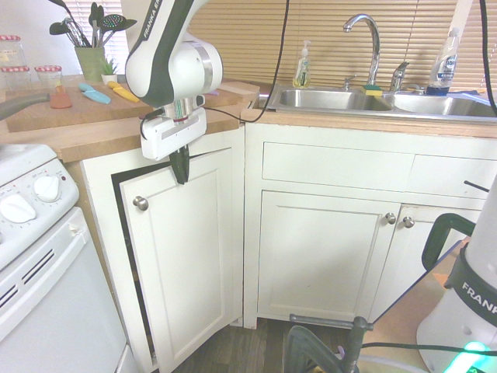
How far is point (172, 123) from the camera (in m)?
0.651
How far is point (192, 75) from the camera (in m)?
0.518
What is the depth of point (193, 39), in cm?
55.0
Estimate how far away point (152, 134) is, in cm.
60.4
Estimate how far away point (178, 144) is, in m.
0.680
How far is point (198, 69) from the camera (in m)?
0.523
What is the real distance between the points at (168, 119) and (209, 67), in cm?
15.6
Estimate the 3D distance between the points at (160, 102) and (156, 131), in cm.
11.6
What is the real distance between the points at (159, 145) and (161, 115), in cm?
6.5
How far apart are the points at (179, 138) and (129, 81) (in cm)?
20.0
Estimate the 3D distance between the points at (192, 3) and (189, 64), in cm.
11.5
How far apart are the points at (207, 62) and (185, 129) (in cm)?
19.5
